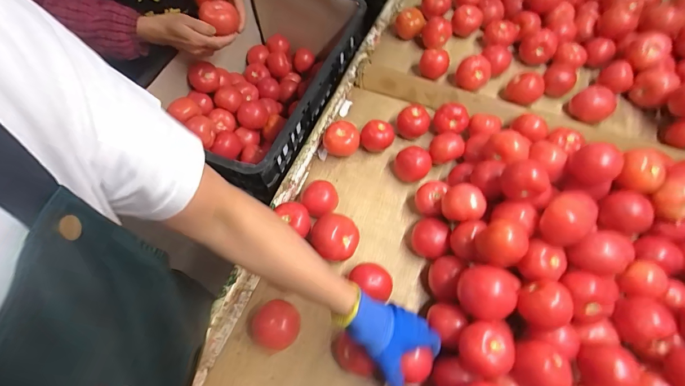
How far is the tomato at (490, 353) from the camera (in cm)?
44.3
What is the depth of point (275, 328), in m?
0.464
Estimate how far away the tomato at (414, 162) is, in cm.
61.3
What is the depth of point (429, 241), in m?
0.527
